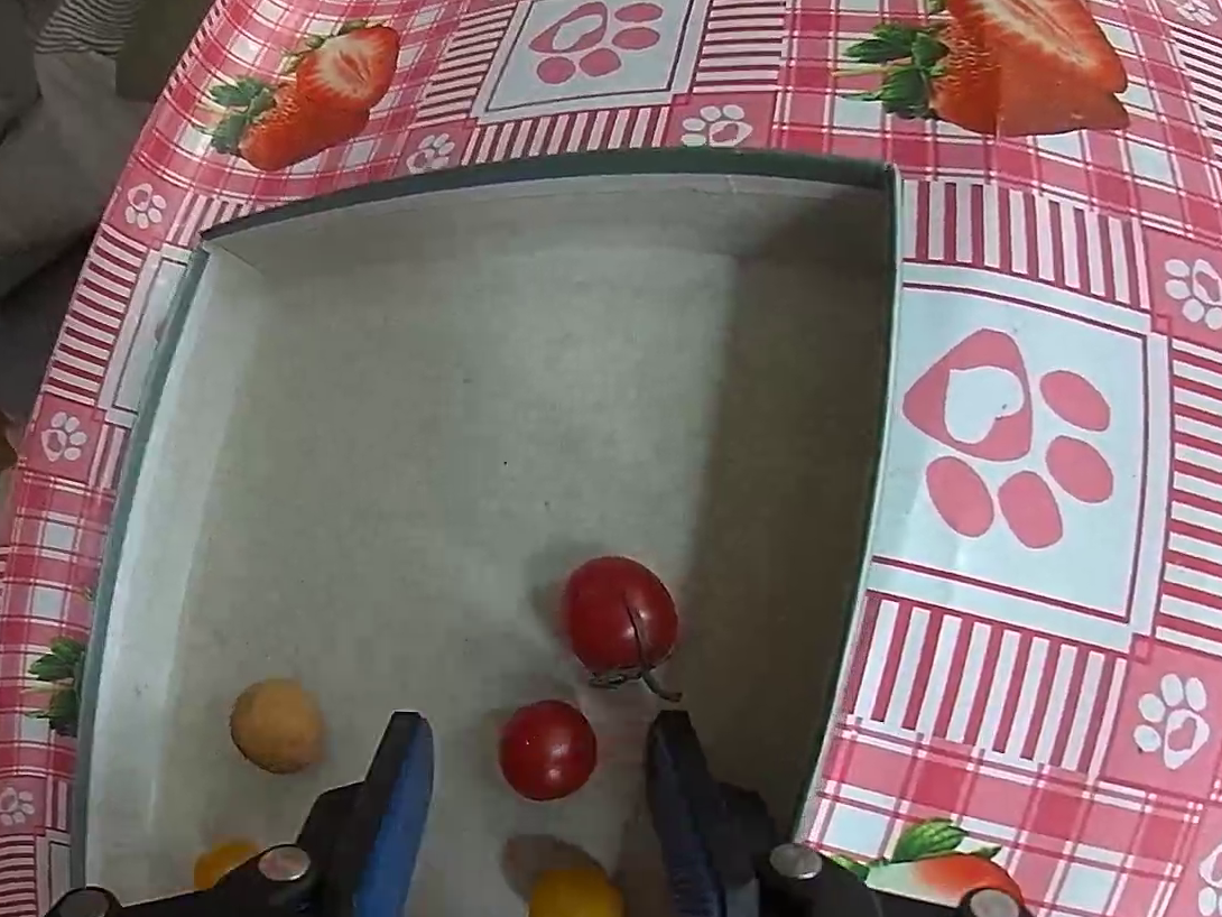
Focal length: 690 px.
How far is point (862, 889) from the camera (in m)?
0.07
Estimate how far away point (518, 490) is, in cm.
15.9
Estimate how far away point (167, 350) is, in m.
0.20
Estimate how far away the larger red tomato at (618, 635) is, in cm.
13.3
